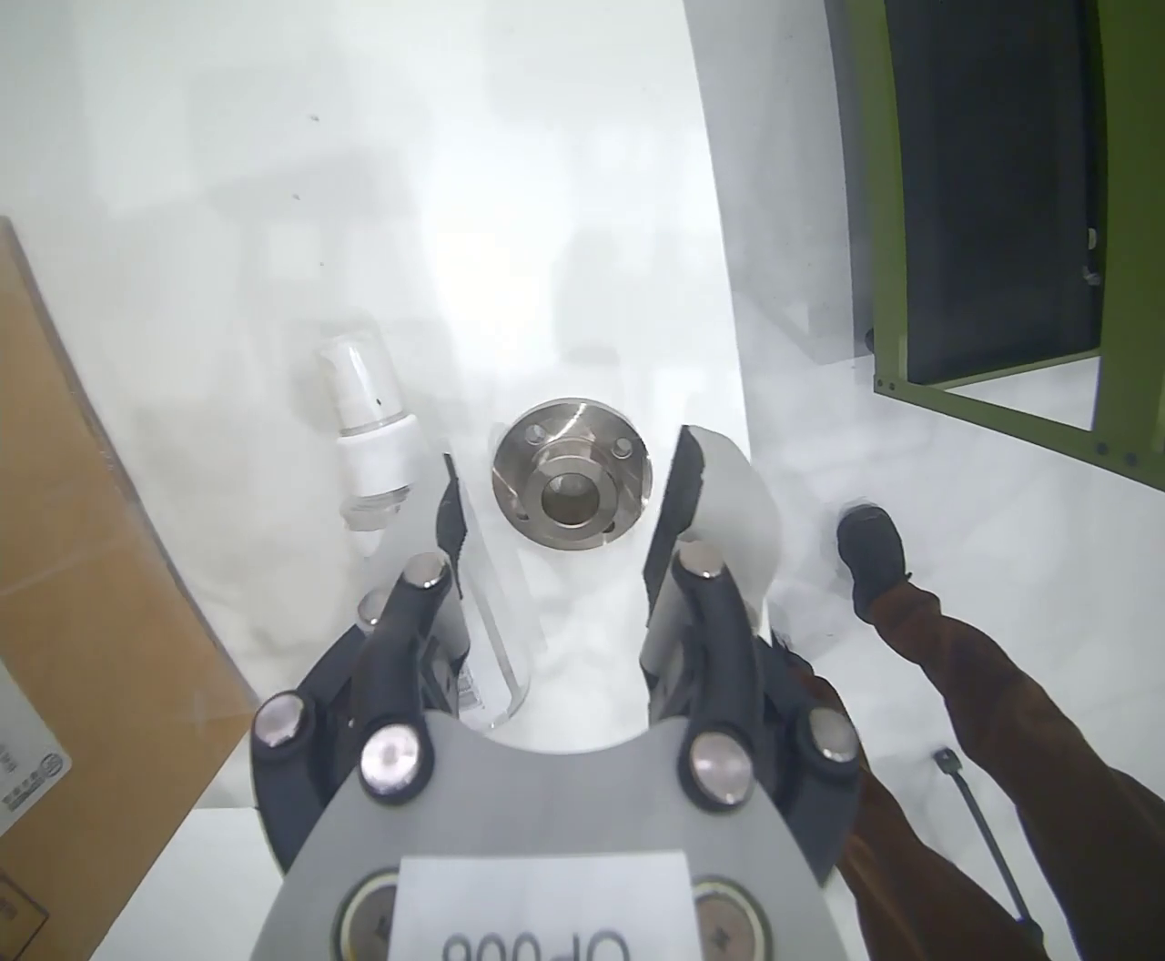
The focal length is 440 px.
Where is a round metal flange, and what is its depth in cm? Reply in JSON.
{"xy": [572, 469], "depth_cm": 14.0}
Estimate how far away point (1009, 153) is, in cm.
48.3
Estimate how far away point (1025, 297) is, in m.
0.530
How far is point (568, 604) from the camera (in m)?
0.175
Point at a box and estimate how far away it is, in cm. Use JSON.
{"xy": [123, 705], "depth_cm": 16.0}
